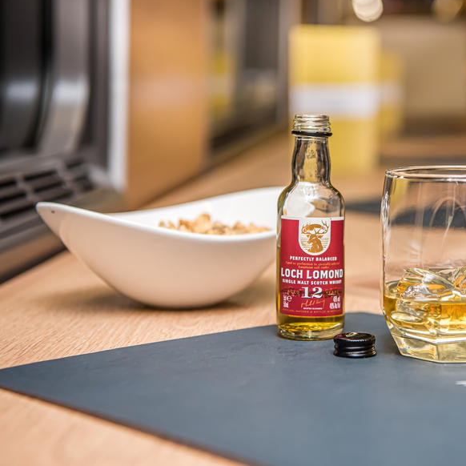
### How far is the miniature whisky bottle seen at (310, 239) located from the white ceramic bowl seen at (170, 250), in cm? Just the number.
8.2

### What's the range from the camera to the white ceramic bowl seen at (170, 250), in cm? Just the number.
66.2

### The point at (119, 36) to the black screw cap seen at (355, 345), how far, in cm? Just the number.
56.4

